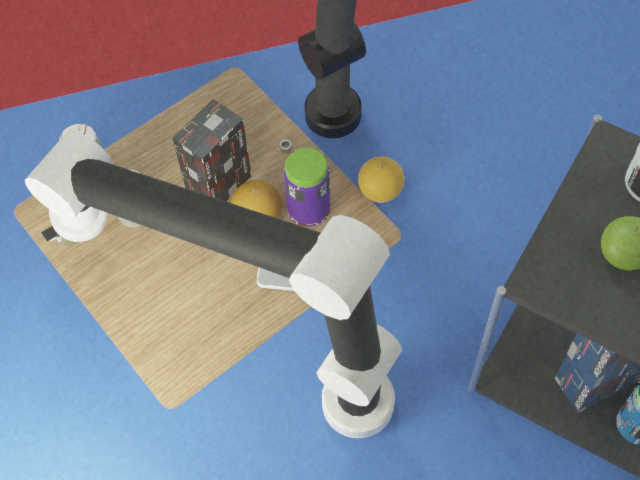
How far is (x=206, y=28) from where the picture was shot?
2806mm

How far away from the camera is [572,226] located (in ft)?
4.16

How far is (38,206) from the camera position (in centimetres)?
168.4

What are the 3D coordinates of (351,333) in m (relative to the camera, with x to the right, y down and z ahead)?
(0.037, 0.111, 1.233)

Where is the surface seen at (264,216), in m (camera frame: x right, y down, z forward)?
(-0.064, -0.027, 1.202)

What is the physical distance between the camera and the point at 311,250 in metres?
1.15

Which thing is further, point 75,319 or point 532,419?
point 75,319

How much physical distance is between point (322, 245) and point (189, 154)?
0.48 metres

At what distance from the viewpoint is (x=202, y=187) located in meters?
1.62

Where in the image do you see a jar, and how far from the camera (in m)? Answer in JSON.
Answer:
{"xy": [307, 186], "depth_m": 1.547}

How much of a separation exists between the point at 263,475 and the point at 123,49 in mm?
1621

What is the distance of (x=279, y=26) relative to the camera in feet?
9.20

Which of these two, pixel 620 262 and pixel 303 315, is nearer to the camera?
pixel 620 262

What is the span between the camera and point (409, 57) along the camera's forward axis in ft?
5.95

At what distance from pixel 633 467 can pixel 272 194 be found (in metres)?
0.66

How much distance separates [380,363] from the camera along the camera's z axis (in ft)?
4.39

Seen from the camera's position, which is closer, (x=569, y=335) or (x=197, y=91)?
(x=569, y=335)

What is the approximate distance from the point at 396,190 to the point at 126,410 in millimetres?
531
